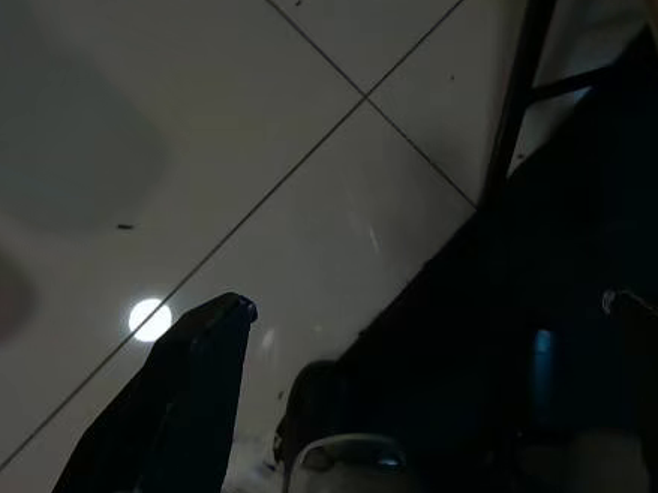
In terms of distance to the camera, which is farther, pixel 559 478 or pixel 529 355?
pixel 529 355

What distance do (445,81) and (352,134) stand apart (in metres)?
0.124

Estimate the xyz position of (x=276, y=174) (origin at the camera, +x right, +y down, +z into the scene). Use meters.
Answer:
(-0.055, -0.077, 0.659)

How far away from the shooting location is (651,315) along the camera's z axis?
0.096 meters

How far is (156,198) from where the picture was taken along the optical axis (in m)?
0.645

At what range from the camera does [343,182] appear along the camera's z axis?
2.191 feet

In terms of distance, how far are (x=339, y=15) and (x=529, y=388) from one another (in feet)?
1.530

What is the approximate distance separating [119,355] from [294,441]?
0.643 ft

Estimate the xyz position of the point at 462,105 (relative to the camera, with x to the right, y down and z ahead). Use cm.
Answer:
(15.2, -16.0, 68.1)

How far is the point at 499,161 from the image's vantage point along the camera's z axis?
60.2cm

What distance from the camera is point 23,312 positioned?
631 mm

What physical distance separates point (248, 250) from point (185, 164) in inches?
4.36

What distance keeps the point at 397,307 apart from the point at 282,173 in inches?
7.56

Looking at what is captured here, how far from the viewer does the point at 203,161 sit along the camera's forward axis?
0.650 m

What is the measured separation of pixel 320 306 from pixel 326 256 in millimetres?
53

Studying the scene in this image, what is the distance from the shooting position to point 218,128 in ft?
2.143

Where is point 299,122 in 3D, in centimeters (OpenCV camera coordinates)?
(-3.1, -13.4, 66.2)

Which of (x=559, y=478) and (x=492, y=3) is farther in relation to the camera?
(x=492, y=3)

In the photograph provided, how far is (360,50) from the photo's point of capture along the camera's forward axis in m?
0.671

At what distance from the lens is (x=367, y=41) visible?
67.2cm
